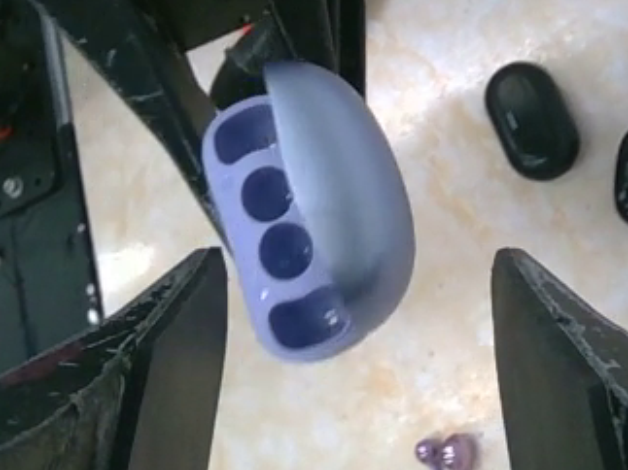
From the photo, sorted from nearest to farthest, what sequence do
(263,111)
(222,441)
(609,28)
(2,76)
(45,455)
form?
1. (45,455)
2. (263,111)
3. (609,28)
4. (222,441)
5. (2,76)

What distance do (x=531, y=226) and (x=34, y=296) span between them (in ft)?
1.15

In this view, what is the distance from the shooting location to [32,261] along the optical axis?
0.61 m

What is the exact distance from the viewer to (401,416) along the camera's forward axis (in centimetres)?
45.5

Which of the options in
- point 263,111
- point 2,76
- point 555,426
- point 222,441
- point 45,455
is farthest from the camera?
point 2,76

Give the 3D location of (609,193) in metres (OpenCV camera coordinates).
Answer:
(0.150, -0.021, 0.416)

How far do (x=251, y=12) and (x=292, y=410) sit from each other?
0.970 feet

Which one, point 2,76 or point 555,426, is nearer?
point 555,426

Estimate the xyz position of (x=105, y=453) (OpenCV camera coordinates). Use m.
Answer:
(-0.019, 0.020, 0.083)

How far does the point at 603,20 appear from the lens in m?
0.43

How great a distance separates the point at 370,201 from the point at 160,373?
78 millimetres

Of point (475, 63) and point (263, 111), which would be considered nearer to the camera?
point (263, 111)

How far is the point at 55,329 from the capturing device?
586mm

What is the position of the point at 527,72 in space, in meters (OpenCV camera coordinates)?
(0.111, -0.084, 0.424)

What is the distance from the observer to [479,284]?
444 millimetres

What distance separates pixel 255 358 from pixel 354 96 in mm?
344

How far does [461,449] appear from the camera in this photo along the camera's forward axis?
0.43 meters

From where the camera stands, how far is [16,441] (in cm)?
7.2

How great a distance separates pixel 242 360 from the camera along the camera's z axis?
511 millimetres

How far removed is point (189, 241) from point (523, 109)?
0.768ft

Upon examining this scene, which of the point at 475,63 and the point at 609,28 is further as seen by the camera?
the point at 475,63

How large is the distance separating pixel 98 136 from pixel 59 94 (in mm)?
56

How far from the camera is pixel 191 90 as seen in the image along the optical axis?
0.22 m
